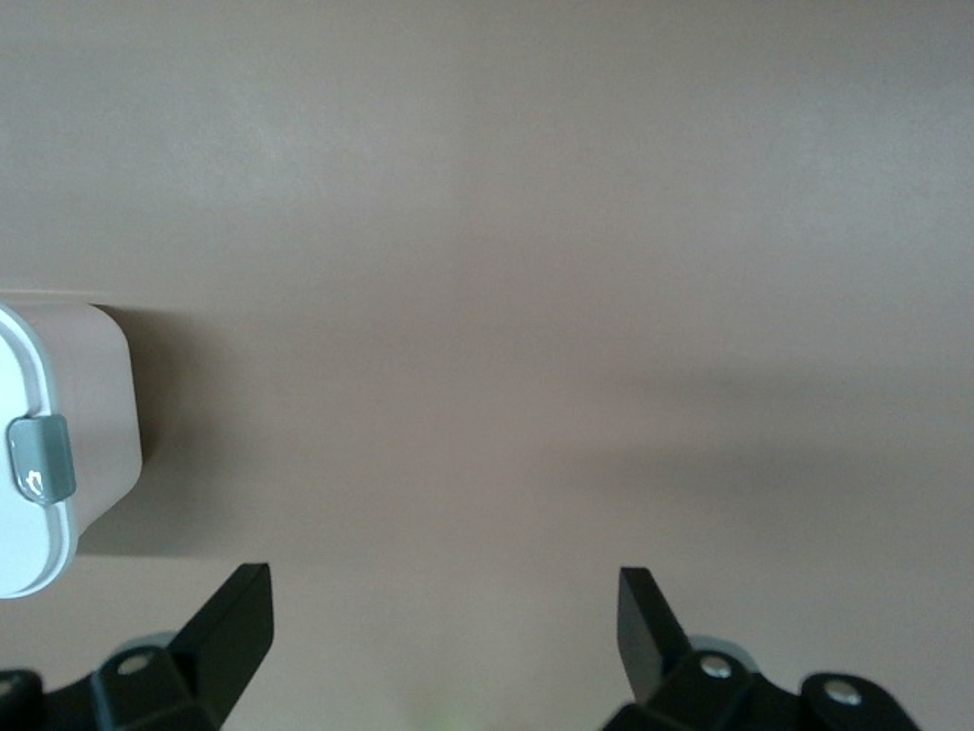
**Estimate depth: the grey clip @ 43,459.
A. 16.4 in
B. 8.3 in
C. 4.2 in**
A. 16.4 in

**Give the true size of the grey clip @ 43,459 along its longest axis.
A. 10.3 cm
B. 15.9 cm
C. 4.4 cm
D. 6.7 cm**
D. 6.7 cm

